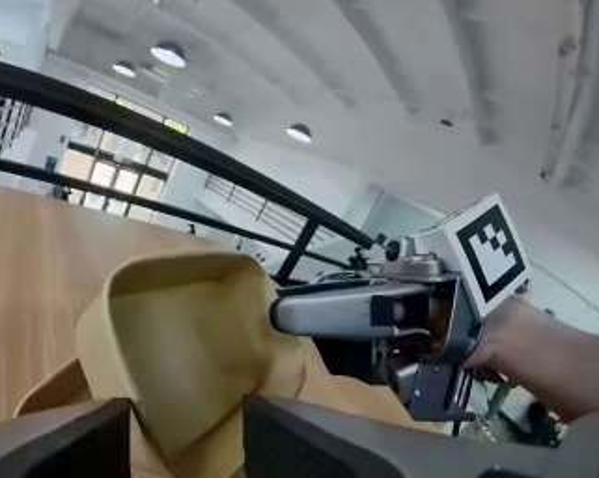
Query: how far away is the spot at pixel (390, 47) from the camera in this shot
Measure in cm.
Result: 409.6 centimetres.
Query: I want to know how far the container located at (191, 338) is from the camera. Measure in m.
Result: 0.183 metres.
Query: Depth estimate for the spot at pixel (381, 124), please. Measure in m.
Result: 6.143 metres.
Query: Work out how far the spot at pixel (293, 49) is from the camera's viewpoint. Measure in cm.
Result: 484.8 centimetres.
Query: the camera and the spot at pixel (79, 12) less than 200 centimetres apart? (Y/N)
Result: N.
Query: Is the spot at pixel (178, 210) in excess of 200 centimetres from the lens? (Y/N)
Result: N.
